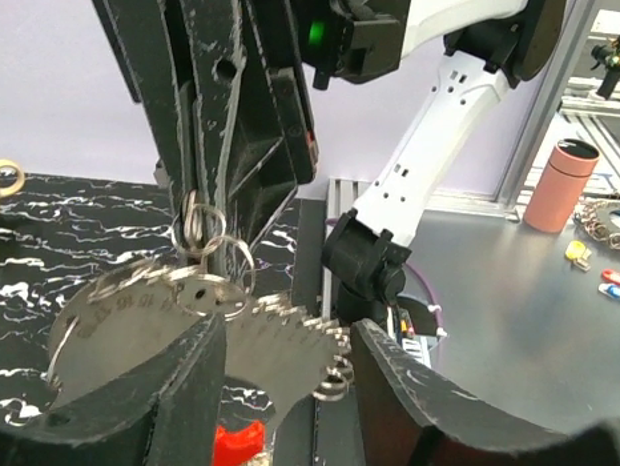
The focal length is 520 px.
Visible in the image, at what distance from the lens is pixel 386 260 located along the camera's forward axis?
539mm

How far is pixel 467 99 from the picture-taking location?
1.673ft

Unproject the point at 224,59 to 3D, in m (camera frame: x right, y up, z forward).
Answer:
(-0.031, 0.062, 0.189)

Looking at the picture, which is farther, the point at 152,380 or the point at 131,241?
the point at 131,241

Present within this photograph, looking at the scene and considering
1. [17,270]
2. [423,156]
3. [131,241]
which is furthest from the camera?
[131,241]

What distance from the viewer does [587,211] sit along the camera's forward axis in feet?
2.863

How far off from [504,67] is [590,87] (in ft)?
3.039

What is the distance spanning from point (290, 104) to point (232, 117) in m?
0.041

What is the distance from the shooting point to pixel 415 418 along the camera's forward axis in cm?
7.8

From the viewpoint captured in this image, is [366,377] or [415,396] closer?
[415,396]

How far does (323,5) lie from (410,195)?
26.3 centimetres

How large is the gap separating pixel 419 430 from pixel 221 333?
7.0cm

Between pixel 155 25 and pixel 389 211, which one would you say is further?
pixel 389 211

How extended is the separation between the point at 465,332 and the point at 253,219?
50.2cm

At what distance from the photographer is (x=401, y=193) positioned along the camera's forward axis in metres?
0.531

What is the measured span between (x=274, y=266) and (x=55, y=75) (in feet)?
1.482

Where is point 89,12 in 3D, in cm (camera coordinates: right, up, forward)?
(-30.8, 30.8, 73.0)

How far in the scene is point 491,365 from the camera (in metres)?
0.611

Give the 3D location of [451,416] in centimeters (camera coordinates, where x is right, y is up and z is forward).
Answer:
(2.1, -2.8, 7.7)

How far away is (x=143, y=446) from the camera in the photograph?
7.1cm

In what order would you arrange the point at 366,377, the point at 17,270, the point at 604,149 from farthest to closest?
the point at 604,149 > the point at 17,270 > the point at 366,377

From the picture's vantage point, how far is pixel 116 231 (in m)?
0.744

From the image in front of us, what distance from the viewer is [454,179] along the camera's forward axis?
87.4 cm
